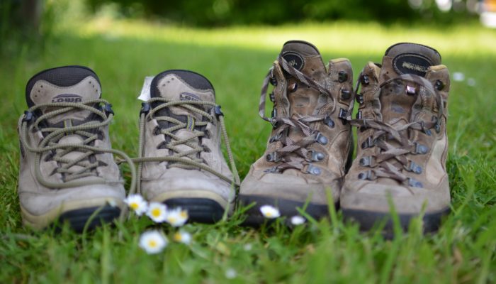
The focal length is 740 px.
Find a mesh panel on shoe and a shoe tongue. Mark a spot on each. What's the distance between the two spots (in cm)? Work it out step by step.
Mesh panel on shoe: pixel (59, 78), depth: about 81.5 cm
Shoe tongue: pixel (398, 67), depth: about 82.1 cm
Difference in the image plane: about 37.3 cm
Depth difference = 82.1 - 81.5 = 0.6 cm
Straight-line distance = sqrt(difference in the image plane^2 + depth difference^2) = sqrt(37.3^2 + 0.6^2) = 37.3 cm
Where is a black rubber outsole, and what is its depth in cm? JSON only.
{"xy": [388, 223], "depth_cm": 71.5}
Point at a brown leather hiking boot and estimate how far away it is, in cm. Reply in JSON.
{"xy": [400, 140], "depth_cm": 79.6}
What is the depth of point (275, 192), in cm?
75.9
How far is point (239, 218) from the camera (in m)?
0.764
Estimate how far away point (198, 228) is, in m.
0.734
